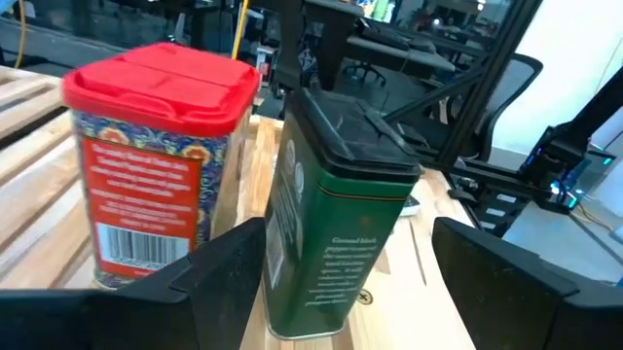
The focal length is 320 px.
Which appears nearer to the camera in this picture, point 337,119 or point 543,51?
point 337,119

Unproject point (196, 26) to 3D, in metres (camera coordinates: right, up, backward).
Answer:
(-0.776, 1.001, -2.058)

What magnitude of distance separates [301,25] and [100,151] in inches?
21.29

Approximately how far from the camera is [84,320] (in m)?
0.036

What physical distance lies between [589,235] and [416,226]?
229.7 centimetres

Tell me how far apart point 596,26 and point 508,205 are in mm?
2427

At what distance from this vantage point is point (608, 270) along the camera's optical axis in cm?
177.9

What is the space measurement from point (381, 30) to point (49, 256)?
1071mm

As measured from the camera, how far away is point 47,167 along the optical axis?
184mm

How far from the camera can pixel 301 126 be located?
0.369ft

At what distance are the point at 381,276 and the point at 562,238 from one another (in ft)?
7.044

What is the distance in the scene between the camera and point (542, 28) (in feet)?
7.609

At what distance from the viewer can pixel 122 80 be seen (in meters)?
0.090

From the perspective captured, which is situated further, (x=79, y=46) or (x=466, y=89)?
(x=79, y=46)

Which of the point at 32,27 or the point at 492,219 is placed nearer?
the point at 492,219

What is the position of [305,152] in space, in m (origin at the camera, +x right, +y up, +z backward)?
(-0.003, 0.009, -0.106)

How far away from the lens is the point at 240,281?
0.272ft

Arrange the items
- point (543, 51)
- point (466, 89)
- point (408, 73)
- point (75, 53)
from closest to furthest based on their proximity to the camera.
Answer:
point (466, 89)
point (408, 73)
point (543, 51)
point (75, 53)

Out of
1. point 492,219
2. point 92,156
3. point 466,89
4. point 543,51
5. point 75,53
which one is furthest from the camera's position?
point 75,53

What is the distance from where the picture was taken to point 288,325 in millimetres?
124

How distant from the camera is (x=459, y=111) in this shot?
66.0cm

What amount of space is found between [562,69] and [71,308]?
3137mm

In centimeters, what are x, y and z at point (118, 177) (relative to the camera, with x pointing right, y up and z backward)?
(-5.9, 0.0, -9.4)
